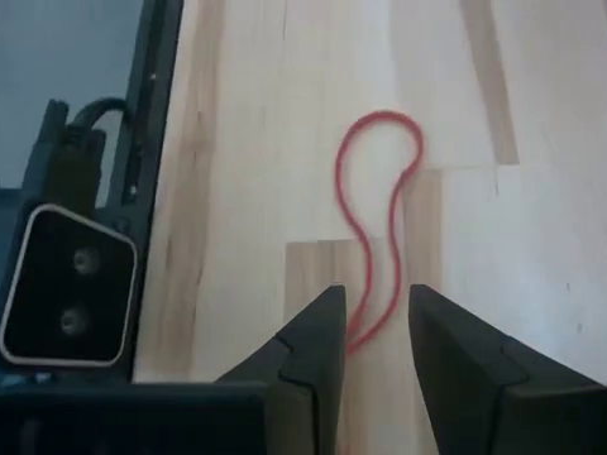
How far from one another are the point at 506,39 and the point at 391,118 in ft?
0.19

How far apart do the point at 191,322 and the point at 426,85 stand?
0.13m

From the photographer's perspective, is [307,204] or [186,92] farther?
[186,92]

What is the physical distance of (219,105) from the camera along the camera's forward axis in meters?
0.18

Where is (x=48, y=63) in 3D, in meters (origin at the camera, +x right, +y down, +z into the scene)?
(-0.120, -0.078, 0.206)

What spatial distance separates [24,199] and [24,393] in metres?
0.10

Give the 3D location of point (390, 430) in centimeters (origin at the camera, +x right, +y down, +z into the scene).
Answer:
(2.7, 6.3, 12.5)

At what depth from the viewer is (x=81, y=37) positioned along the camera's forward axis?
0.21 metres

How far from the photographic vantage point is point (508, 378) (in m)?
0.06

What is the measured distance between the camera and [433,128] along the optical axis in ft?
0.51

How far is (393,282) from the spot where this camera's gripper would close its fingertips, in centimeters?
3.4

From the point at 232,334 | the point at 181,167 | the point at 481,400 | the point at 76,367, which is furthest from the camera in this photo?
the point at 181,167

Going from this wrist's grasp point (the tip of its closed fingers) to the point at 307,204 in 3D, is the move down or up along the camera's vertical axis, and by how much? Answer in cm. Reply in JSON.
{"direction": "up", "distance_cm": 2.8}

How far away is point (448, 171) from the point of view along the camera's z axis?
0.15 metres

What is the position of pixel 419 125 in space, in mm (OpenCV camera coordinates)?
(45, -40, 157)

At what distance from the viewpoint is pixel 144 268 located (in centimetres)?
16.1

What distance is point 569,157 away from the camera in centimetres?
14.1

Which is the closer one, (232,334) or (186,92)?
(232,334)

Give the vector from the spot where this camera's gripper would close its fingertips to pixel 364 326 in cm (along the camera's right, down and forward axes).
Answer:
(0.0, 1.4, 2.9)

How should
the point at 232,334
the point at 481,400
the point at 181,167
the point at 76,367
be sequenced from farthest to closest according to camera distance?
the point at 181,167, the point at 232,334, the point at 76,367, the point at 481,400

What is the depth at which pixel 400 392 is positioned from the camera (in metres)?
0.13

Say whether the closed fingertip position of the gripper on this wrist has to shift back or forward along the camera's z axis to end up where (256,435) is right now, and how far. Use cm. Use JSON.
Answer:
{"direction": "back", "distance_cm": 7.0}

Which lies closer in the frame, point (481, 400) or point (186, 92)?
point (481, 400)

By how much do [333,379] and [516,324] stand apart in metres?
0.08

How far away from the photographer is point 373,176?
0.15 metres

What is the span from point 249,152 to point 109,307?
76mm

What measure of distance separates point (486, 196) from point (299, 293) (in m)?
0.07
